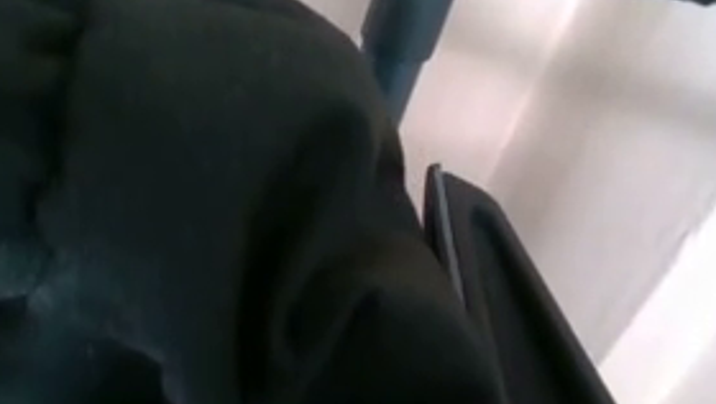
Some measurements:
[request] Along the viewing direction, how far away is the spot at pixel [558, 223]?
[reply] 55.5 centimeters
[request] The spot at pixel [684, 256]: more than 40 centimeters from the lens or not? True or false?
[reply] true
[request] What is the distance between the spot at pixel [681, 277] and the spot at pixel [614, 198], measured point to point?
[reply] 8.1 centimeters
[request] What is the distance between the camera and the spot at pixel [681, 277]?
[reply] 56.6 centimeters
[request] Tell me how far into the scene the spot at pixel [574, 244] sits, measured from the camera.
[reply] 56.4 centimeters
[request] Estimate the distance between the camera and the spot at pixel [668, 356].
[reply] 60.8 centimeters
